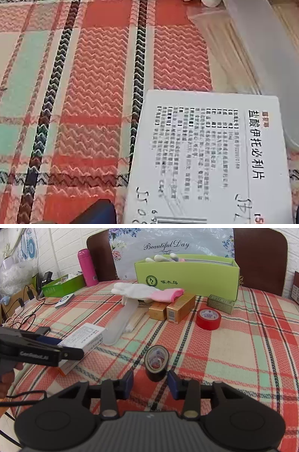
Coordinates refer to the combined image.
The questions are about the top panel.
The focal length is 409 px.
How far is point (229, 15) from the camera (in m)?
0.270
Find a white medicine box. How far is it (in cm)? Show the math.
Location: (206, 191)
Edge pixels: (125, 203), (293, 205)
Apparent size = √((293 - 125)² + (205 - 203)²) = 168 px
True size ≈ 6.0 cm
Depth = focal length · true size / apparent size = 409 · 6.0 / 168 = 14.6 cm
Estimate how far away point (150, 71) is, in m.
0.239
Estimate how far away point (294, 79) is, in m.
0.227
